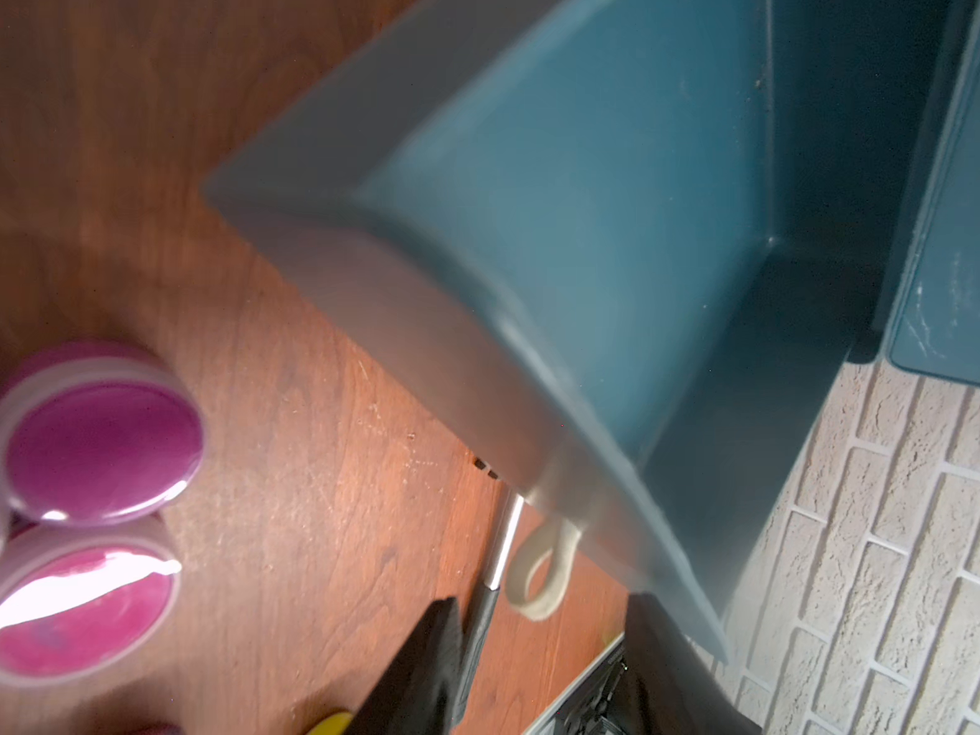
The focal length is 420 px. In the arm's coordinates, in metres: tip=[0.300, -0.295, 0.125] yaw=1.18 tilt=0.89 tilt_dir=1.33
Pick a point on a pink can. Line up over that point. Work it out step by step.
Pink can: at (93, 432)
Going straight down, the gripper lands at: (329, 448)
Gap right in the picture: about -0.056 m
Gap up in the picture: about 0.039 m
Picture right, in the arm's axes = (cos(yaw), sin(yaw)) = (cos(1.18), sin(1.18)) = (0.381, 0.925)
Picture up, in the arm's axes = (-sin(yaw), cos(yaw)) = (-0.925, 0.381)
Move = gap right * picture right + gap up * picture up = -0.056 * (0.381, 0.925) + 0.039 * (-0.925, 0.381) = (-0.057, -0.037) m
Goal = tip + move = (0.300, -0.295) + (-0.057, -0.037) = (0.243, -0.332) m
Distance to move = sqrt((-0.057)^2 + (-0.037)^2) = 0.068 m
Lined up to begin with (within 0.02 m)? 0.068 >= 0.02, so no
